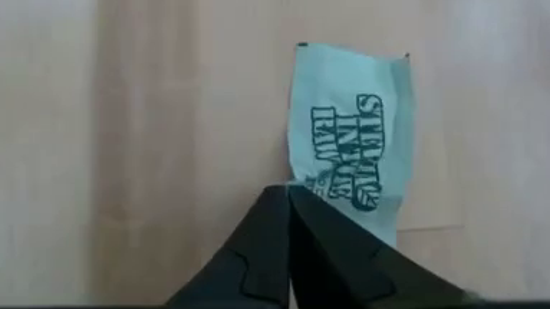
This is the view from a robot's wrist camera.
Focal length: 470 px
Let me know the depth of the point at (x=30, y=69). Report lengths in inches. Around 4 in.
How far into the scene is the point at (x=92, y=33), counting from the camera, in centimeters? Around 10 cm.
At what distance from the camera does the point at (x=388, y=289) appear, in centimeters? Around 6 cm.
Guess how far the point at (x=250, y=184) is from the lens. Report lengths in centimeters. Around 11 cm.
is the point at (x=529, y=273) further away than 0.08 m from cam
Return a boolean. True
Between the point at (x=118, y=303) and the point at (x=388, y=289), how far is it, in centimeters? Around 6 cm.
